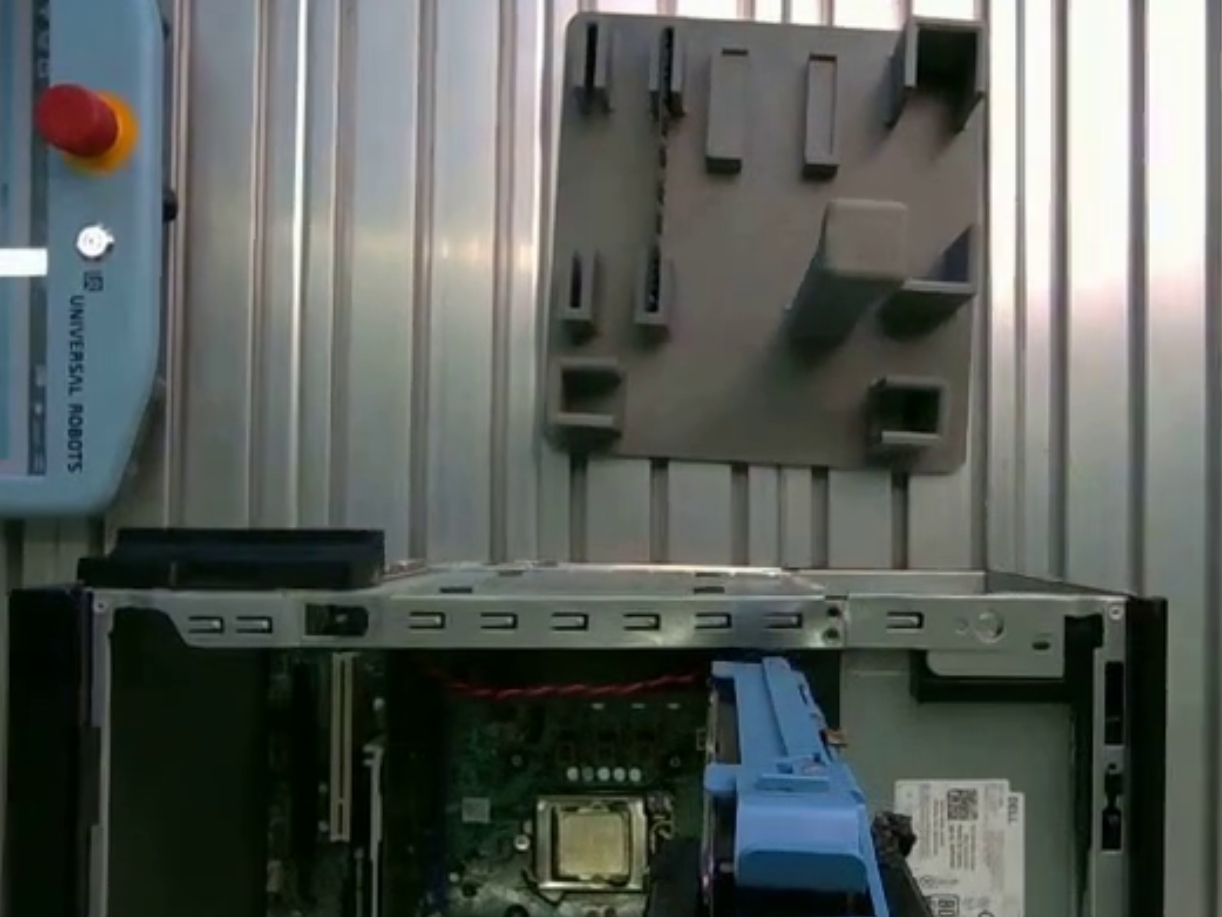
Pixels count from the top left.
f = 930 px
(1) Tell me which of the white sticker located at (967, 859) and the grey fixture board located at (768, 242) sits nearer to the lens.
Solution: Should be the white sticker.
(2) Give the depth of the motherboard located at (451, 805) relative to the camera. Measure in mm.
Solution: The depth is 440 mm.
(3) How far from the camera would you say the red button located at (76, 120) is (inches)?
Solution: The depth is 15.4 in.
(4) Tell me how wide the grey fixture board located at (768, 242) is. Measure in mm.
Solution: I'd estimate 201 mm.
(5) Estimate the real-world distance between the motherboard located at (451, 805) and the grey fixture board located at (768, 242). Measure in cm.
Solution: My estimate is 30.9 cm.
